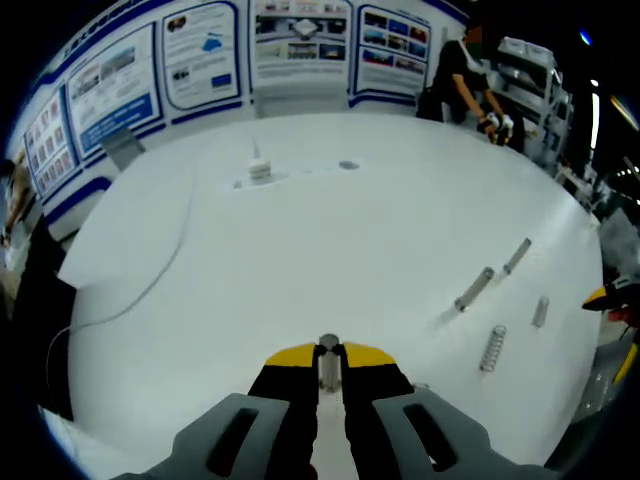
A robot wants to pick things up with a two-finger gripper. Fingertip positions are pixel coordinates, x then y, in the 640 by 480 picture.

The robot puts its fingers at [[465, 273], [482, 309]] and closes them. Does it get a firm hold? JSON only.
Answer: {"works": true}

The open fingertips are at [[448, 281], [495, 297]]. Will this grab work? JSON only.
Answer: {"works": true}

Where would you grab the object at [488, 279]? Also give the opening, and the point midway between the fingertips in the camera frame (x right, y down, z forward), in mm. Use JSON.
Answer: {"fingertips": [[462, 279], [484, 303]], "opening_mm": 34, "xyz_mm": [144, 44, 163]}

